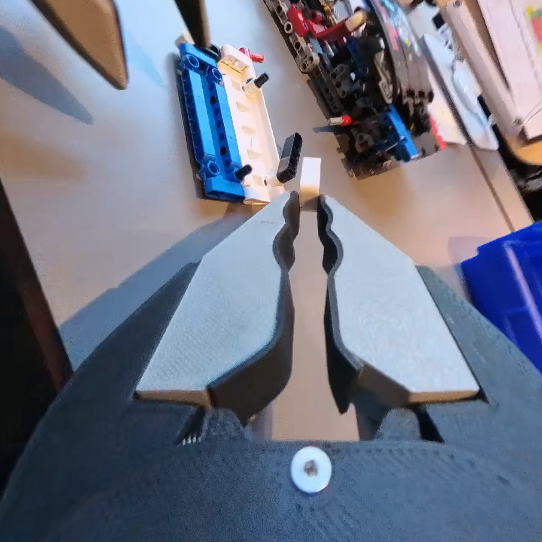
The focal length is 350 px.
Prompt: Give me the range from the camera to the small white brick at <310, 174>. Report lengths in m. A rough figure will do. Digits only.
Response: 0.14

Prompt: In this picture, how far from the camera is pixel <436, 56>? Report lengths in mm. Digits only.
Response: 534

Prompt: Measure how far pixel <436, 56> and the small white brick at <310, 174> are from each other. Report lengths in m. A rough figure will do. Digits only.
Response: 0.58

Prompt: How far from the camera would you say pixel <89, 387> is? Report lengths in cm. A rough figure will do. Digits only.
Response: 7

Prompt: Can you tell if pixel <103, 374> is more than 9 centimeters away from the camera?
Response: no

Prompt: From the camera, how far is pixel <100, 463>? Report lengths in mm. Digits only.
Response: 61

